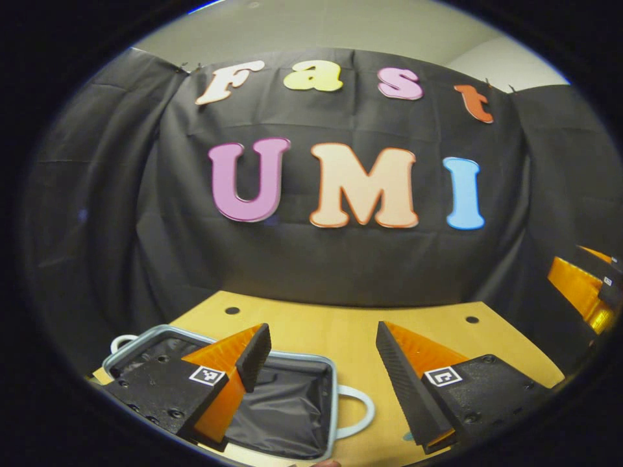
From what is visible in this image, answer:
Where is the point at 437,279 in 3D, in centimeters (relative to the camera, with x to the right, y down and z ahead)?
(45.5, 19.1, 64.0)

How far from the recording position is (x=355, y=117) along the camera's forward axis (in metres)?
0.62

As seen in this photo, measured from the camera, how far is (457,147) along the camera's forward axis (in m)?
0.59

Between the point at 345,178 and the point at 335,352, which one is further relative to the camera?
the point at 345,178

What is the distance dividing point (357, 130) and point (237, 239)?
0.61 meters

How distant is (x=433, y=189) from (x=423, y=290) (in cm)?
42.0

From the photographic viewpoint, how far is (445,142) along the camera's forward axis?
0.59m

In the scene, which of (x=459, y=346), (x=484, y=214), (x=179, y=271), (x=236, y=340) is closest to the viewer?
(x=236, y=340)

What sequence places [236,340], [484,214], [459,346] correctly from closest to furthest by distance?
[236,340] < [459,346] < [484,214]

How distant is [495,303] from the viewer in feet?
1.68

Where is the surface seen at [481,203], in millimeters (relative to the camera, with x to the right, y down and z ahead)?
(615, -128, 562)

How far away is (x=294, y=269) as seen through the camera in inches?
28.04

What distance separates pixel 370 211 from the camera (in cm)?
63.4

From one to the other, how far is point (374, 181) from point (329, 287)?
436mm

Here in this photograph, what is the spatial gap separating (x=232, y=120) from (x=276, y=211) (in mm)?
468

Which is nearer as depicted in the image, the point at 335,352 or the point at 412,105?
the point at 335,352

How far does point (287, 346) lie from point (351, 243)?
1.330 feet

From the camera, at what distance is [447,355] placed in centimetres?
7.4

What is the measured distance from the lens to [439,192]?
0.60m

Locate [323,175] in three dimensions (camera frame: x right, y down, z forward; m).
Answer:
(0.036, -0.210, 0.637)

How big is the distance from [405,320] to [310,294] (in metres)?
0.35

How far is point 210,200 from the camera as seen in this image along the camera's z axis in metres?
0.71

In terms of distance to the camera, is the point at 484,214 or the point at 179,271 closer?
the point at 484,214
